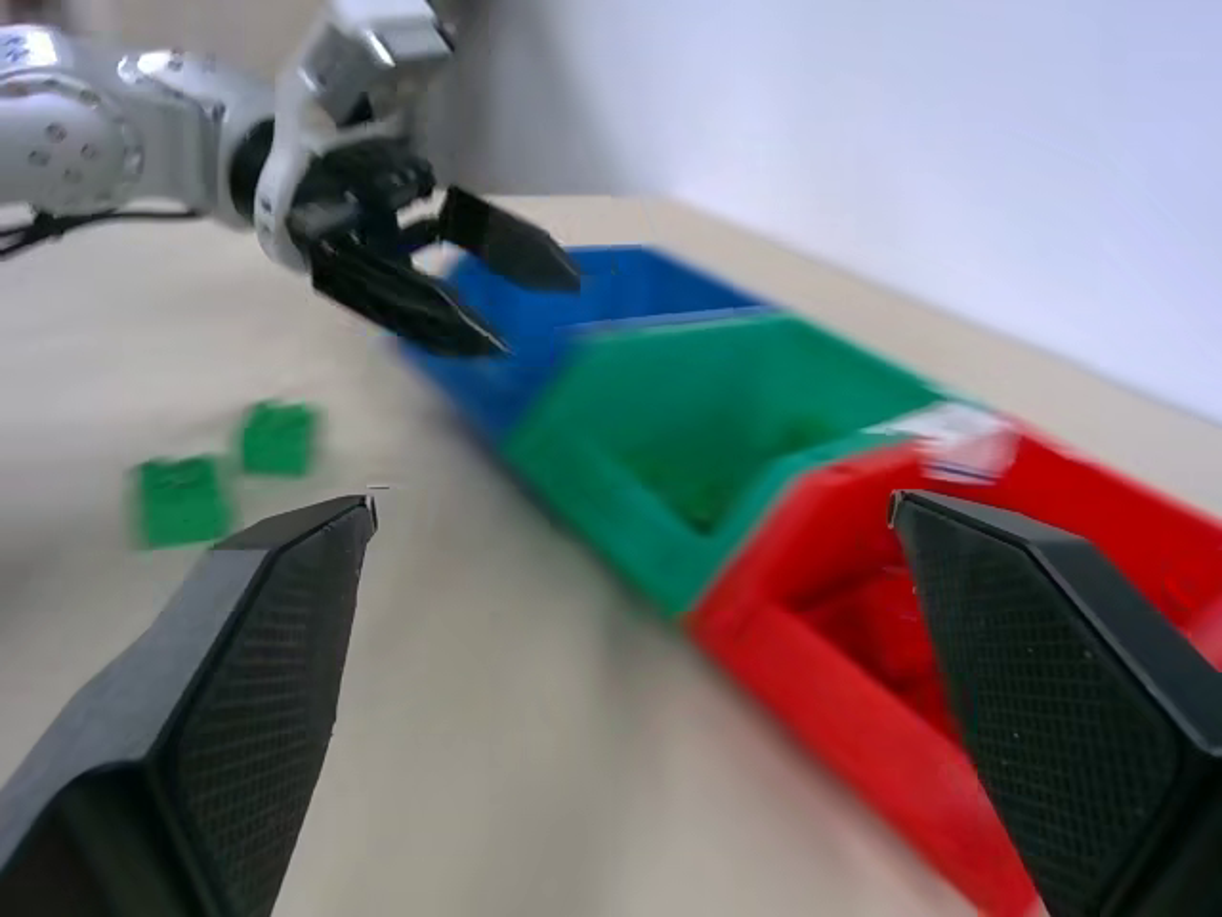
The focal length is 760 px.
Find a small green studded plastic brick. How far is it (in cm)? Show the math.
Pixel: (277, 430)
Edge pixels: (241, 437), (315, 441)
Size in pixels = √((315 - 241)² + (441 - 437)²) = 74 px
Actual size ≈ 3.1 cm
Distance from the camera = focal length × actual size / size in pixels = 760 × 3.1 / 74 = 31.8 cm
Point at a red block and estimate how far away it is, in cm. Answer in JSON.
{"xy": [875, 692], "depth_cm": 22.1}
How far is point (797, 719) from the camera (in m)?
0.235
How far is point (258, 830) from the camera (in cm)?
6.6
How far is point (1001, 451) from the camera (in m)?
0.297
